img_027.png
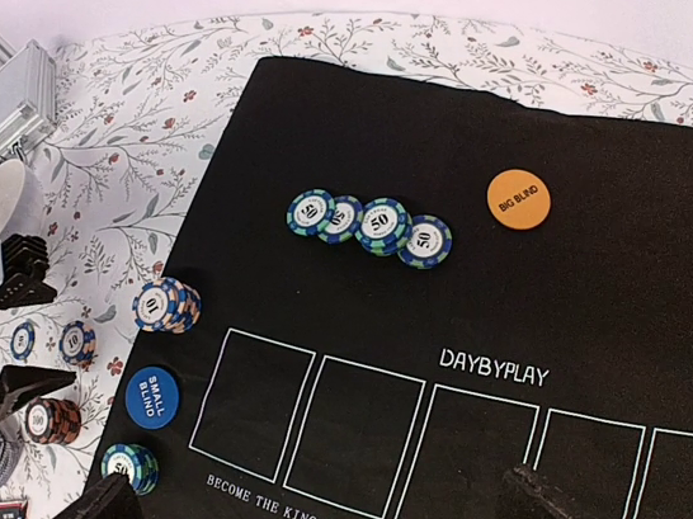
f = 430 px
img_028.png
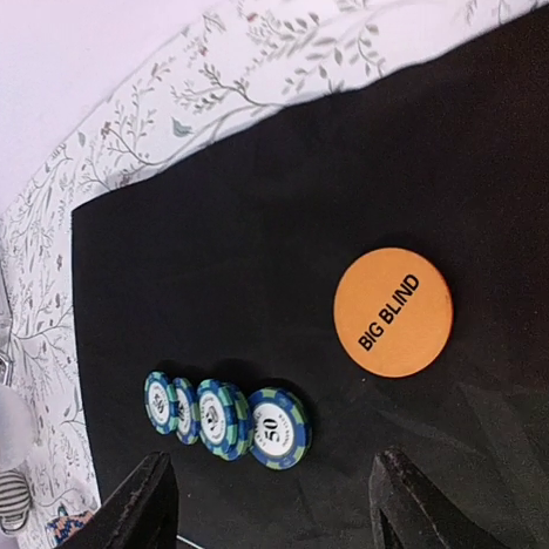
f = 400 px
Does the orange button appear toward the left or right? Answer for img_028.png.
right
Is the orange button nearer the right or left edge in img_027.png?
right
